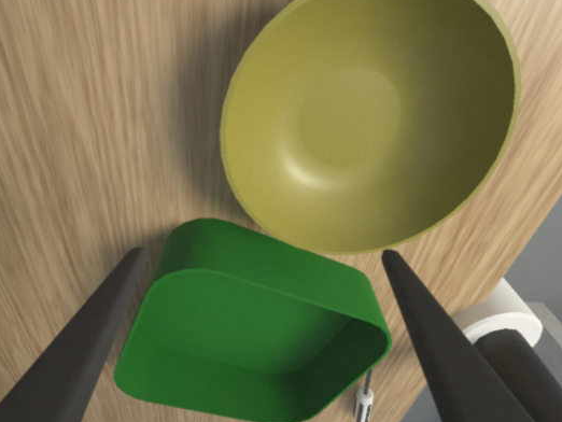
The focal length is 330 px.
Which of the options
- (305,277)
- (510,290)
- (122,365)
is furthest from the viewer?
(510,290)

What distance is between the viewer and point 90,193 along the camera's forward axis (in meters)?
0.241

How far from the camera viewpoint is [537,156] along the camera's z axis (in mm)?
247

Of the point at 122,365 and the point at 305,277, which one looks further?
the point at 122,365

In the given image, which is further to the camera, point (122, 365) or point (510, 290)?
point (510, 290)

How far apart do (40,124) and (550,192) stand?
37.6cm

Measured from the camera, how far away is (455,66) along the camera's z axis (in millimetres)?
187

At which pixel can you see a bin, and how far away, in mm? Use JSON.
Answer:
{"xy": [249, 327], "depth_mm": 336}

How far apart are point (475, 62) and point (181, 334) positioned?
331mm

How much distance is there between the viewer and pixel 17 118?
0.679ft

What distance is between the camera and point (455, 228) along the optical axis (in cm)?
28.1

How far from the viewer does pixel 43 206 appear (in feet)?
0.801

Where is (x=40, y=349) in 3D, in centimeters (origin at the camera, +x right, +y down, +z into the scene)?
(-25.5, 14.7, 34.2)

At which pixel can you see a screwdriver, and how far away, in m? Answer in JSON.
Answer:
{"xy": [364, 403], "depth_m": 0.403}

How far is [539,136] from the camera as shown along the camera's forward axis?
23.8 centimetres

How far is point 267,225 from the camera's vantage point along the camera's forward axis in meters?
0.212

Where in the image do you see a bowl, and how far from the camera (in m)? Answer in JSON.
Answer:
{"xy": [370, 110], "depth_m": 0.215}

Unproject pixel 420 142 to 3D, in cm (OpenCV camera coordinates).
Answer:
(9.3, -4.6, 22.4)

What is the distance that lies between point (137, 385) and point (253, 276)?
182 mm

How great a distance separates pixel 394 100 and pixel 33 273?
12.71 inches
